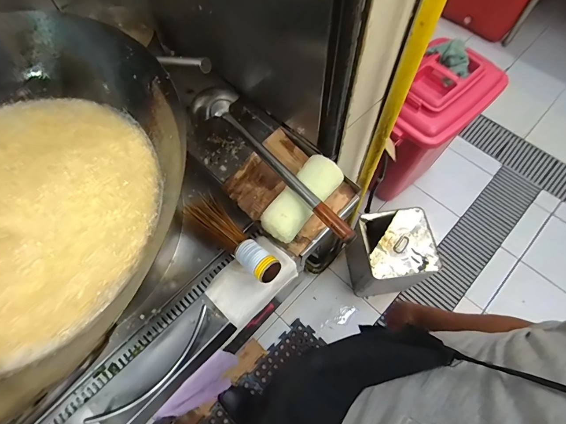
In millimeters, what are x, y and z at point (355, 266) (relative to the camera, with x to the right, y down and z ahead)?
(313, 238, 1400)

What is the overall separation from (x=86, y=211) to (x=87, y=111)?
0.22 meters

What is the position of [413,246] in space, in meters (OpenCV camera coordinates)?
(0.442, 0.117, 1.100)

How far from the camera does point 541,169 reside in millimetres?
1587

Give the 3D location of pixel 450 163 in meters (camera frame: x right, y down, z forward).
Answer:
(0.828, -0.239, 1.603)

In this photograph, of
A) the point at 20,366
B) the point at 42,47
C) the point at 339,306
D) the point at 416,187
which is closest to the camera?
the point at 20,366

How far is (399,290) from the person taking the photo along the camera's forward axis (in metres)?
1.36

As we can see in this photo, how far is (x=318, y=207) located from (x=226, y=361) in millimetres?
366

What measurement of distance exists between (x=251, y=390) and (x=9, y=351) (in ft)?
3.11

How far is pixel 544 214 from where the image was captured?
4.941 feet

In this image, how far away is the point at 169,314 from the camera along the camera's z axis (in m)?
0.66

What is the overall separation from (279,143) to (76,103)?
0.42 metres

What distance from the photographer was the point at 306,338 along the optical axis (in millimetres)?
1315

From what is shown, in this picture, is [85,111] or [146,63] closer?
[146,63]

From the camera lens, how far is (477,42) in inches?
72.29

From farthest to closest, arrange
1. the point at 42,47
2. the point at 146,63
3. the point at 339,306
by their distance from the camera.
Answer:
the point at 339,306, the point at 42,47, the point at 146,63

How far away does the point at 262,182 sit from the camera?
2.338 feet

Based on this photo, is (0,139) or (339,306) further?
(339,306)

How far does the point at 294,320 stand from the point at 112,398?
2.866 feet

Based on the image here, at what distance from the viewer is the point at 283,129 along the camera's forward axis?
0.74 m

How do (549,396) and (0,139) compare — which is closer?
(549,396)

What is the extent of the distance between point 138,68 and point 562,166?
75.63 inches

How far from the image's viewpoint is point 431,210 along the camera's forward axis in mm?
1540
